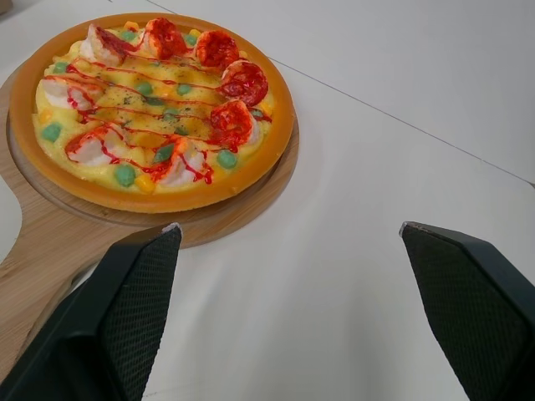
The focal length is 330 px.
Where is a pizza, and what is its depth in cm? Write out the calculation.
Position in the image: (153, 109)
Endpoints: (33, 117), (274, 97)
Size in the image = sqrt((274 - 33)^2 + (117 - 97)^2) = 242 px
Real size ≈ 14.3 cm
Distance = focal length * real size / size in the image = 330 * 14.3 / 242 = 19.5 cm
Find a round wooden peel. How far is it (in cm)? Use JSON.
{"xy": [68, 231], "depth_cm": 17.0}
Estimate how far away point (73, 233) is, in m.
0.170
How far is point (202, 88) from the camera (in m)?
0.210
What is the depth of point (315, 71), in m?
0.302
